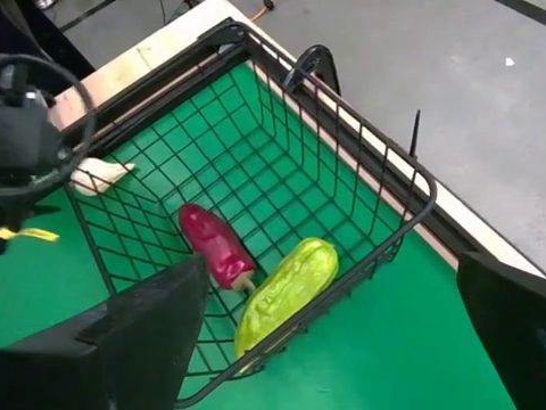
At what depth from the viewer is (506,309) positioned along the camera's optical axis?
81 millimetres

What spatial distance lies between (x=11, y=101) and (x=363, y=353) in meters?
0.393

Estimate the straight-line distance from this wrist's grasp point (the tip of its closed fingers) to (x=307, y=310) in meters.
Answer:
0.121

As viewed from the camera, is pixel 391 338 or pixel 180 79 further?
pixel 180 79

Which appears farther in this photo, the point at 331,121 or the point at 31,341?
the point at 331,121

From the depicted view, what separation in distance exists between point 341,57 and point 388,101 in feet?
1.093

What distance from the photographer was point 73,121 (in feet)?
1.893

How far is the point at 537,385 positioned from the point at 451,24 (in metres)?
1.798

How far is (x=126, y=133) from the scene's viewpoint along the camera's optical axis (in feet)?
1.744

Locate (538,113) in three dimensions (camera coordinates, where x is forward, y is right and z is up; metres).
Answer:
(1.209, 0.930, 0.321)

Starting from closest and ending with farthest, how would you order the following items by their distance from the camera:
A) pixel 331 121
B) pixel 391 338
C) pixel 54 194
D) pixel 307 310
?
1. pixel 307 310
2. pixel 391 338
3. pixel 331 121
4. pixel 54 194

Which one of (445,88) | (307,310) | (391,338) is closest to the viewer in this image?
(307,310)

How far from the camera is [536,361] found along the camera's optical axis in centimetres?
7.2

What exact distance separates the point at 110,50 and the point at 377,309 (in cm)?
218.5

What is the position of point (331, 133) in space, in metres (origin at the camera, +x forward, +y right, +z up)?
(0.433, 0.070, 0.084)

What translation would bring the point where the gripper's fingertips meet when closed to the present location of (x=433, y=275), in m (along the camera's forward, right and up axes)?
(0.223, 0.130, -0.046)

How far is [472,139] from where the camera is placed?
1236mm

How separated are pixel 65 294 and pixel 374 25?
65.14 inches

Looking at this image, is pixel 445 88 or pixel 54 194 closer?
pixel 54 194

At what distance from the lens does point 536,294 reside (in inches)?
2.85

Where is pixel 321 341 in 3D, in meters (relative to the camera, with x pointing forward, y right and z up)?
(0.335, 0.045, -0.125)

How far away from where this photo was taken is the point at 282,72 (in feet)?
1.621

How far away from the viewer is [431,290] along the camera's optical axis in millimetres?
325

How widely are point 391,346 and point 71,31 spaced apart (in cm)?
261.6

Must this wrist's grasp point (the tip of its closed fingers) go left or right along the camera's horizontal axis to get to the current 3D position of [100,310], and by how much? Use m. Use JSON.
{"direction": "left", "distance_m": 0.053}

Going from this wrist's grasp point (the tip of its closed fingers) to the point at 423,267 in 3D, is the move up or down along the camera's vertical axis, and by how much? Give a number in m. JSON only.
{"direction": "down", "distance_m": 0.040}

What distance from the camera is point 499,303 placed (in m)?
0.083
